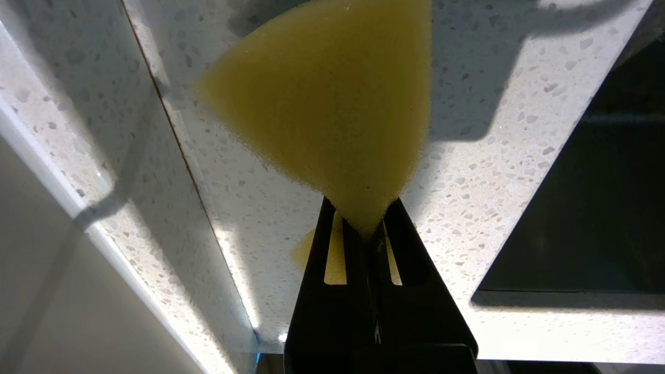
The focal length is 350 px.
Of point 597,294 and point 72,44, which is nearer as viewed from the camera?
point 72,44

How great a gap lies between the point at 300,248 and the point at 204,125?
0.291 feet

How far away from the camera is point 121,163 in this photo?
106mm

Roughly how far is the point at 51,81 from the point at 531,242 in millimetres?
310

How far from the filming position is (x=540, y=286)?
0.834ft

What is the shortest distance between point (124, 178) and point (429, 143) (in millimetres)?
108

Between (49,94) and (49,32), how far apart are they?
0.01m

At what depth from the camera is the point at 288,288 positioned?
0.745ft

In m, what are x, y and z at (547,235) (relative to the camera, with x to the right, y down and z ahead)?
(0.178, 0.040, 0.285)

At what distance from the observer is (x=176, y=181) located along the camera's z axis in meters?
0.14

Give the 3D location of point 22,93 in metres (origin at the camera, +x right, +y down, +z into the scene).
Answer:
(-0.073, -0.022, 0.081)

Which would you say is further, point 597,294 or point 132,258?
point 597,294

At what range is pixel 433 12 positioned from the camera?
104 mm

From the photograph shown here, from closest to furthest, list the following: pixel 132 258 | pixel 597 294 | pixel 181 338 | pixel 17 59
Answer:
pixel 17 59 < pixel 132 258 < pixel 181 338 < pixel 597 294

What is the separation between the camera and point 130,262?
0.429 feet

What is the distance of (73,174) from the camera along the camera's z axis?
0.323ft

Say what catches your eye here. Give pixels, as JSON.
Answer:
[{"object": "counter", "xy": [496, 182]}, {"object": "yellow sponge", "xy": [335, 102]}]

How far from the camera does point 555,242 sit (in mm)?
280
